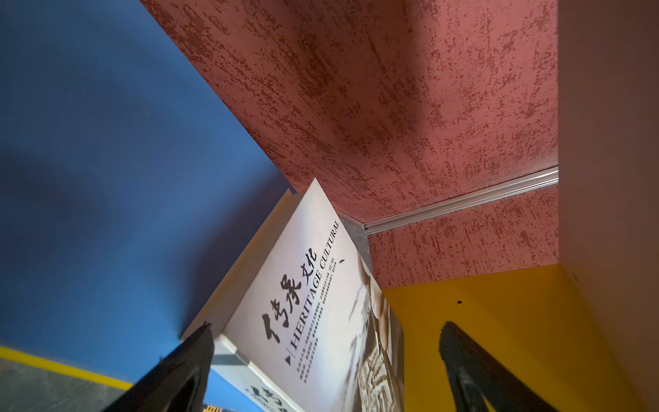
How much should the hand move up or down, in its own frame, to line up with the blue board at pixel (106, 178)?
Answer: Up by 4.1 centimetres
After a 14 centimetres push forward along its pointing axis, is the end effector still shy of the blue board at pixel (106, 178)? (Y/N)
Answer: N
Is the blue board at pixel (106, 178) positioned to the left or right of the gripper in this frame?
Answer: Left
